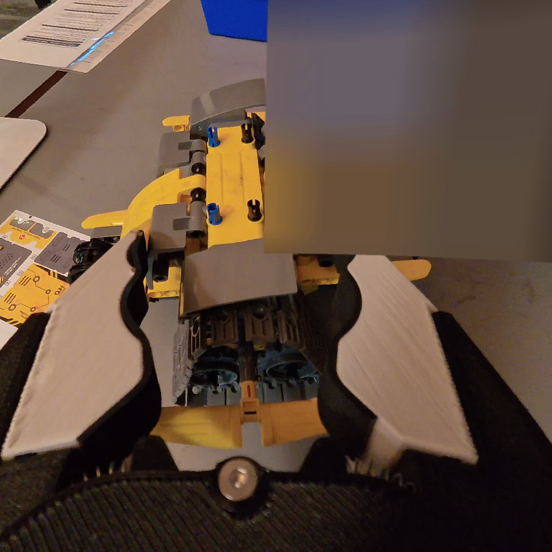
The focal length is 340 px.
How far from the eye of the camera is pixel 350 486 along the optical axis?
2.12 inches

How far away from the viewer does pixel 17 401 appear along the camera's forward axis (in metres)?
0.063

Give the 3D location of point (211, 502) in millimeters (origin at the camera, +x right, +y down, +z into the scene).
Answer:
(-10, 33, 50)

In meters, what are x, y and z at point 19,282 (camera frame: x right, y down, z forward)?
(-0.218, 0.005, 0.264)

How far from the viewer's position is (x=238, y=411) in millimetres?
129

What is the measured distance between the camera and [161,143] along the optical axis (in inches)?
6.64

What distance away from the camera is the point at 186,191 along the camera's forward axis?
0.496ft

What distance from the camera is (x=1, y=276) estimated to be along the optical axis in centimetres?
26.8

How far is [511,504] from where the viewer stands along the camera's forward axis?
0.059 meters

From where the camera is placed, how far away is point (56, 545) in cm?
4.4

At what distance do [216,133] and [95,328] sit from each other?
0.377ft

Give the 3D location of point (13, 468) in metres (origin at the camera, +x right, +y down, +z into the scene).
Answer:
(-0.044, 0.032, 0.054)

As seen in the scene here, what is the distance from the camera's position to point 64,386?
0.219 feet
